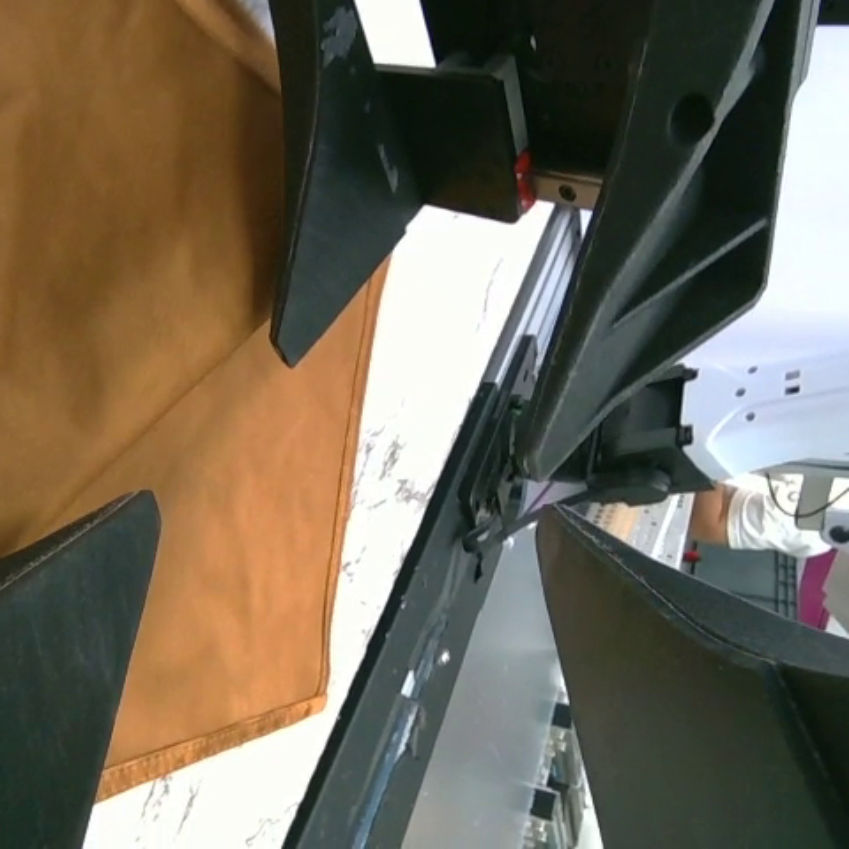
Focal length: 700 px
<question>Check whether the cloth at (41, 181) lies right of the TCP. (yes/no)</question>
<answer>no</answer>
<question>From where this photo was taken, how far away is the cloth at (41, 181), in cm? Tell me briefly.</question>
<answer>About 16.2 centimetres.</answer>
